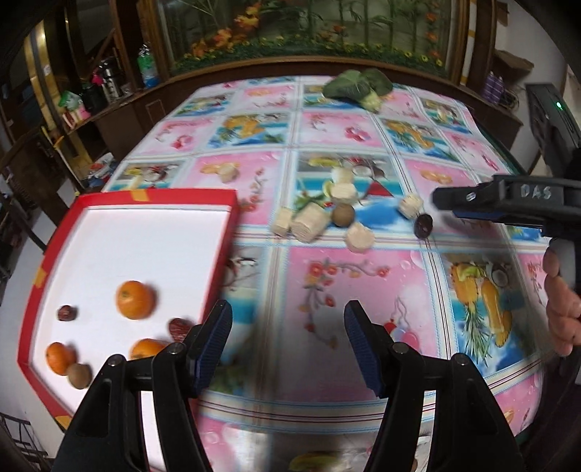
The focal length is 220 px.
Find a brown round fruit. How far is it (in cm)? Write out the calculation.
Position in the image: (343, 214)
Edges: (343, 203), (343, 228)
Size in pixels = 228 − 203 = 25 px
Actual size ≈ 2.2 cm
Depth = focal length × actual size / size in pixels = 220 × 2.2 / 25 = 19.4 cm
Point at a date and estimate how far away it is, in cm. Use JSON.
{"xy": [423, 225], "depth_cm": 18.5}
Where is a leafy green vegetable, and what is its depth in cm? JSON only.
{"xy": [358, 89], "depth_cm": 33.8}
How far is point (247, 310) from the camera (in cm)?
16.4
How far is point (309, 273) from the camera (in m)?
0.18
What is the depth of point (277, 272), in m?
0.18
